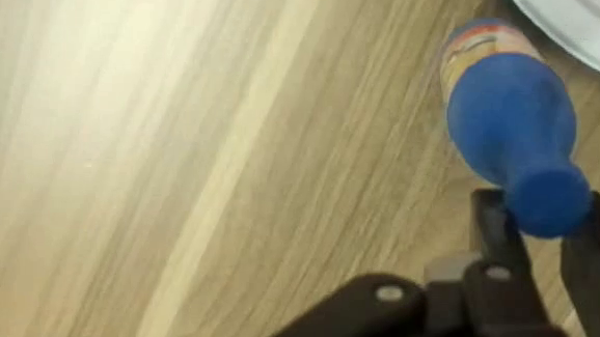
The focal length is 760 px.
- For this image, determine the depth of point (392, 31). Reply in plain English.
- Relative to the camera, point (392, 31) sits at a depth of 11.0 in.
- Distance of point (430, 48) from the lens? Reply in plain English.
- The camera is separated from point (430, 48) by 11.1 in.
- please estimate depth for point (481, 81)
Reply in plain English.
- Point (481, 81) is at a depth of 7.4 in.
- Quick one: depth of point (295, 264)? Reply in plain English.
- The camera depth at point (295, 264) is 12.7 in.
- what depth is point (388, 282) at
Reply in plain English.
- The distance from the camera to point (388, 282) is 4.8 in.
- So how far away from us is point (197, 163) in this picture? Reply in plain English.
- Along the camera's viewing axis, point (197, 163) is 12.2 in out.
- How far from the camera would you say point (378, 148) is? Reply in plain English.
- Point (378, 148) appears at a camera distance of 11.8 in.
- Find the distance between point (197, 163) and point (481, 81). Reply in plain English.
- Straight-line distance, point (197, 163) to point (481, 81): 6.0 in.
